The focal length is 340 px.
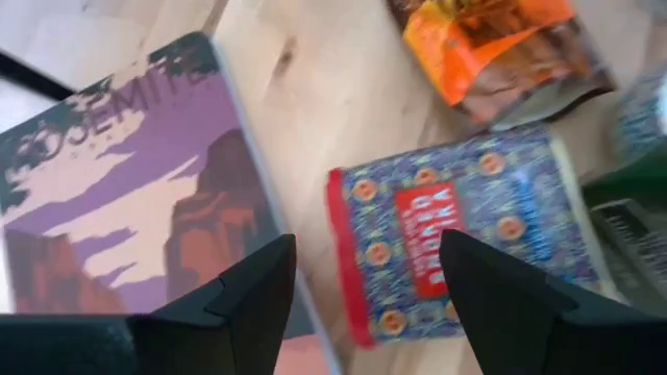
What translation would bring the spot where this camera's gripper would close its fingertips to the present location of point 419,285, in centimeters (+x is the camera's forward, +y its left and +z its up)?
(0.2, -1.7, -1.2)

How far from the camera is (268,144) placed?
0.589 ft

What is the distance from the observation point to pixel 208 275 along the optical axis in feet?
0.529

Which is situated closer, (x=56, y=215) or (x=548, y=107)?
(x=548, y=107)

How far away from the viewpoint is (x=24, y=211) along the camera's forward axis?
0.189 metres

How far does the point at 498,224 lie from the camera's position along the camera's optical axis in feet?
0.366

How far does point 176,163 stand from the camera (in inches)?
7.00

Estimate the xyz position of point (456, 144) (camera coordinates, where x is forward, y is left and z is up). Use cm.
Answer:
(12.1, -4.3, 1.7)

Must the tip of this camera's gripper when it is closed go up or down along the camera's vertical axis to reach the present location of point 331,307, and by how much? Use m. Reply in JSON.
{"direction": "down", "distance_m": 0.035}

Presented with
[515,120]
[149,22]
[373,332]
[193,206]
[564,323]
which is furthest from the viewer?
[149,22]

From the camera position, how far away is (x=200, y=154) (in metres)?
0.176

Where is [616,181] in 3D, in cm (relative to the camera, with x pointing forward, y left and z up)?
(10.4, -8.7, 0.3)

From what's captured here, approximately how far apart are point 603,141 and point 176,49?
8.81 inches

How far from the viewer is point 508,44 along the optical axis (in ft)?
0.477

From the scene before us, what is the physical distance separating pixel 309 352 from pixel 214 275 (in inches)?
2.25

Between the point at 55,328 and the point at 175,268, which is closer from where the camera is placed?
the point at 55,328

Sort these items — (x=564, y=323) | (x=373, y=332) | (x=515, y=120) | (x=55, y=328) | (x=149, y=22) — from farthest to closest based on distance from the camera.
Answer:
(x=149, y=22) → (x=515, y=120) → (x=373, y=332) → (x=564, y=323) → (x=55, y=328)

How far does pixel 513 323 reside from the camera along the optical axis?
69 millimetres

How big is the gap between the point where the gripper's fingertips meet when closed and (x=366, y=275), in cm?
1.0

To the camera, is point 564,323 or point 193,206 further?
point 193,206

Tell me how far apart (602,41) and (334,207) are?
0.157 m

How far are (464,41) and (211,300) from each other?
0.153 meters

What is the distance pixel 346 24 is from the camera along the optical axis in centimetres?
18.7

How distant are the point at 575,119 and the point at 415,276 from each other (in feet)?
0.376

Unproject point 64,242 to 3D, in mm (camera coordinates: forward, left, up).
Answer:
(181, 147, -28)

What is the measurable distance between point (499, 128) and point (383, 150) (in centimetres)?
5.3

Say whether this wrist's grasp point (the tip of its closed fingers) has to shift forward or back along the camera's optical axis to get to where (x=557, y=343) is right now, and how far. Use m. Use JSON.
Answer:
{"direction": "back", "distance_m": 0.052}
